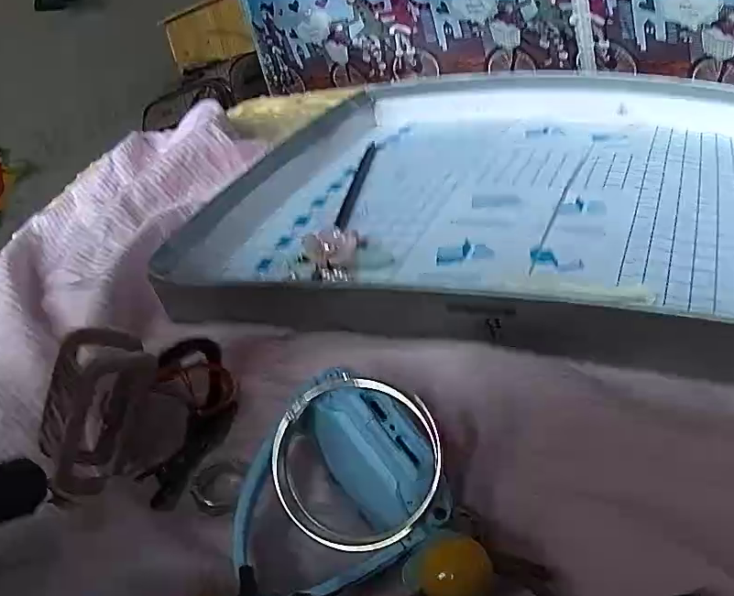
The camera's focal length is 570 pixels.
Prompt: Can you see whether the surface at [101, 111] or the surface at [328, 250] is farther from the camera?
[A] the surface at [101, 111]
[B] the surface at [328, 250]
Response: A

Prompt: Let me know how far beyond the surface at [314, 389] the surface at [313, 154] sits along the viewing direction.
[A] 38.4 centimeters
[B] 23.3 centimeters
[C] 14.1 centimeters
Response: B

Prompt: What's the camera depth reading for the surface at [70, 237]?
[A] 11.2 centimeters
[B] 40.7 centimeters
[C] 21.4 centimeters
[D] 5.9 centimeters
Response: B

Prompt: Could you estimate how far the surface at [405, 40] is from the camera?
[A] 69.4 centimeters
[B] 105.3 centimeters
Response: B

